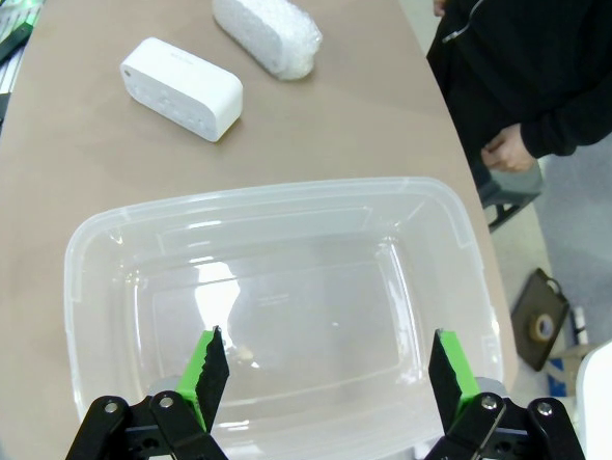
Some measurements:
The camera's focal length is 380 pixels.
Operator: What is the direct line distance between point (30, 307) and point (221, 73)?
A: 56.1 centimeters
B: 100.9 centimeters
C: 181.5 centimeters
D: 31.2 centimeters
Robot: D: 31.2 centimeters
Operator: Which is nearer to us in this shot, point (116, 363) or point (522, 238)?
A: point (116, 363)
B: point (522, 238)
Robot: A: point (116, 363)
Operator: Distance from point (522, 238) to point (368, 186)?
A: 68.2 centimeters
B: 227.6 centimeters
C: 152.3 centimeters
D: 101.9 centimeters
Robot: C: 152.3 centimeters
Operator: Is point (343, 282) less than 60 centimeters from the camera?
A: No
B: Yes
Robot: B: Yes
